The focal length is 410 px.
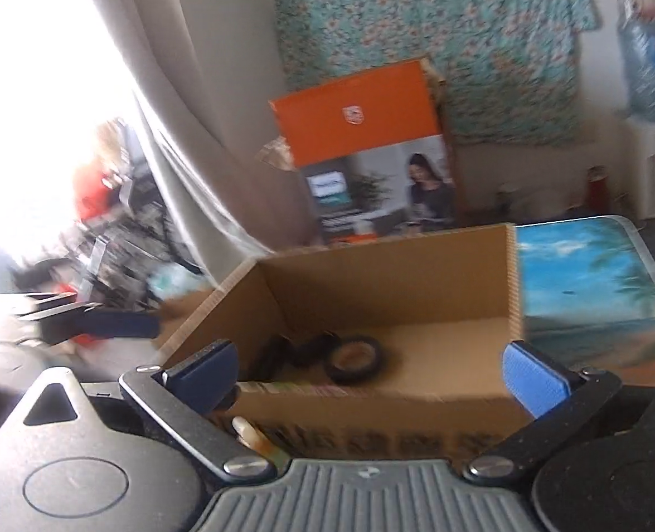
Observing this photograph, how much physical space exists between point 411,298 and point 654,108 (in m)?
1.384

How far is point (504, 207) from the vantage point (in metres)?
1.715

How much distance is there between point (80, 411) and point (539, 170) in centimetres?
187.2

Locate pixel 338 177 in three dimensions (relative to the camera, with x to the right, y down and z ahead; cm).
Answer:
(3.0, -26.4, 123.7)

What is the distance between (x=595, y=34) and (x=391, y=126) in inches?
40.02

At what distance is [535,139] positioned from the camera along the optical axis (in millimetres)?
1551

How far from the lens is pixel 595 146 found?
144.7 centimetres

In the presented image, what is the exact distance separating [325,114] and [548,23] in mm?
1020

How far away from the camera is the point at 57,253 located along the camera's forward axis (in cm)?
220.0

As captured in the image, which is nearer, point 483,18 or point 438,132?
point 438,132

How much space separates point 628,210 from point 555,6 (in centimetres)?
89.1

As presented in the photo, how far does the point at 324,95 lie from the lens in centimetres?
110.0

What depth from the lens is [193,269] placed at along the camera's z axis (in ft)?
6.138

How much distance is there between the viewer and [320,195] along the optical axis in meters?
1.285

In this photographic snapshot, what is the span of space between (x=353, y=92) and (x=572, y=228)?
73.0cm

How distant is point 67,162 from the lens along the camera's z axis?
6.857 feet

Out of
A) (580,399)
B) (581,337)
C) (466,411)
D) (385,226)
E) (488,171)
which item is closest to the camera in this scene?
(580,399)

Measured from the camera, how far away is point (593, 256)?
0.486 meters

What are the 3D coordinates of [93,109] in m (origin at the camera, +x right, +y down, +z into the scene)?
(-1.456, -0.927, 2.145)

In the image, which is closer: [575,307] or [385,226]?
[575,307]

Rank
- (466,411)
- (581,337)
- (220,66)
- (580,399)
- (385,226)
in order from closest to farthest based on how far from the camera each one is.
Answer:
(580,399) < (466,411) < (581,337) < (385,226) < (220,66)

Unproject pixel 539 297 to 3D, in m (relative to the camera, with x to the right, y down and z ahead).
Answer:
(0.256, 0.040, 0.461)

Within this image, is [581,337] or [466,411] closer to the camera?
[466,411]
